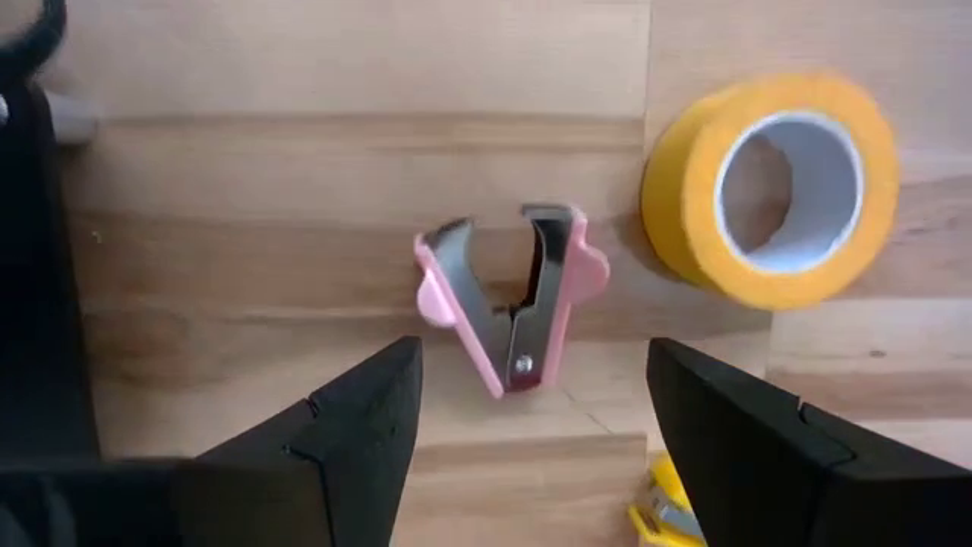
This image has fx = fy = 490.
### In the image, should the pink stapler remover at (535, 327) move up or down to reach the yellow tape roll at (775, 192)?
A: down
B: up
B: up

### The yellow tape roll at (775, 192) is the target. Which way does the pink stapler remover at (535, 327) have to move in the image to reach it, right or left?
A: left
B: right
B: right

### So if the arm pushes the gripper 4 centimetres forward, do the fingertips end up past the yellow tape roll at (775, 192) or not?
A: No
B: Yes
A: No

